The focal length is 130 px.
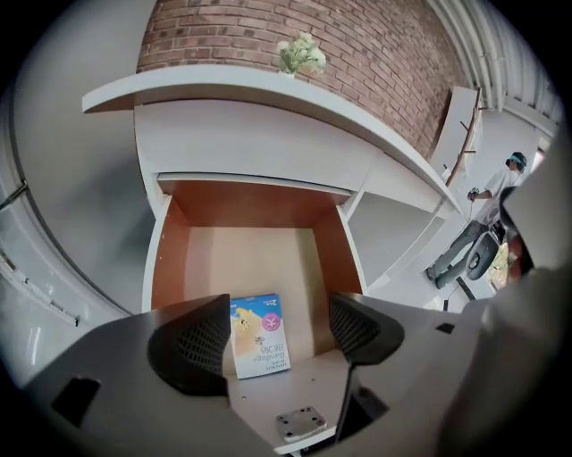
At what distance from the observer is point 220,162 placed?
130mm

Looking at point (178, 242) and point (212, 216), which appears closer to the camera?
point (178, 242)

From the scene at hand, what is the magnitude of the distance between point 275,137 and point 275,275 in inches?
8.93

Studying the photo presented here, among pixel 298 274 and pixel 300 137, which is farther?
pixel 298 274

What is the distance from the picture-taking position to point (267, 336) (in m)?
0.190

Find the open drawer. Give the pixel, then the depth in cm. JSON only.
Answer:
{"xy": [167, 260], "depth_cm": 14.4}

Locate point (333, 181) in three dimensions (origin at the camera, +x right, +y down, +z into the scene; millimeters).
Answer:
(71, -69, 180)

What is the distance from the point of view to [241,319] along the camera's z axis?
0.621 ft

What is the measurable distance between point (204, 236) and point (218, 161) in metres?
0.166

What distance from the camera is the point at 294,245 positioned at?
0.294 m

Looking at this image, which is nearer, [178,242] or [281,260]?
[178,242]

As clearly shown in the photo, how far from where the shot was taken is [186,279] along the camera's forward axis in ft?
0.658

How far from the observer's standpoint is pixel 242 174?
0.152 metres

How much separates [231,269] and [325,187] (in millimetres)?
215

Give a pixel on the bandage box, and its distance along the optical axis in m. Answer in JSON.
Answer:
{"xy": [259, 340], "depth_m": 0.184}

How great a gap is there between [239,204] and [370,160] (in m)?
0.207

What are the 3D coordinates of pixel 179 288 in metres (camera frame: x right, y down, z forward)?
(-0.166, 0.094, 0.171)

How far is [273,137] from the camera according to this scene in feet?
0.403

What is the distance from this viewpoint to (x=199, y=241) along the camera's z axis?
0.235 m
